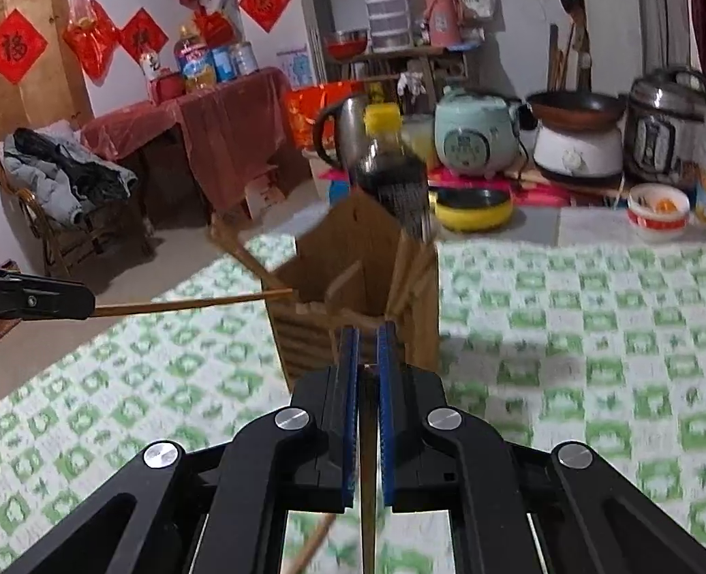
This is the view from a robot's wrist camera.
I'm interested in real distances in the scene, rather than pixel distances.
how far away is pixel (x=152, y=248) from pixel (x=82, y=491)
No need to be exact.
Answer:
7 feet
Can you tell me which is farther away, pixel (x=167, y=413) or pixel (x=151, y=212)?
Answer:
Pixel (x=151, y=212)
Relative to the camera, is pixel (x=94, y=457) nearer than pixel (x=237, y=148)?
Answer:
Yes
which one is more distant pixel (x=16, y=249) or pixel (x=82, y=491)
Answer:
Pixel (x=16, y=249)
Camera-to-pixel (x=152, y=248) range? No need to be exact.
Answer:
7 feet
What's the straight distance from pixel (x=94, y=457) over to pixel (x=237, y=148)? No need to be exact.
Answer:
6 feet
